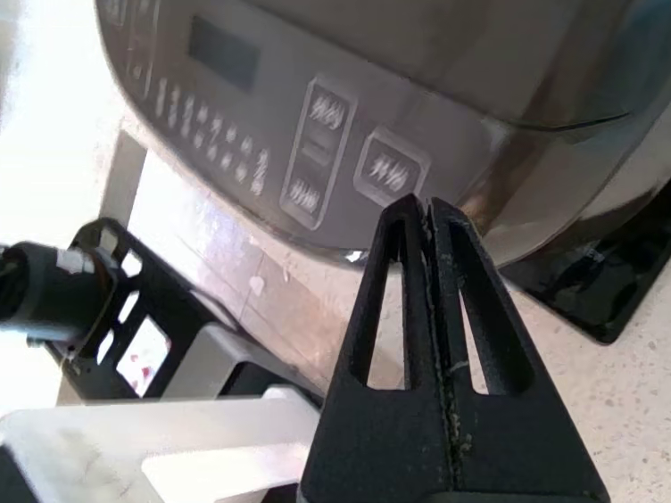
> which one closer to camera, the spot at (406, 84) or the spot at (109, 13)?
The spot at (406, 84).
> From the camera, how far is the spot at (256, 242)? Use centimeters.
49.6 cm.
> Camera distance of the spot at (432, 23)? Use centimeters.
14.3 cm.
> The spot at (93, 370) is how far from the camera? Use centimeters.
56.8 cm.
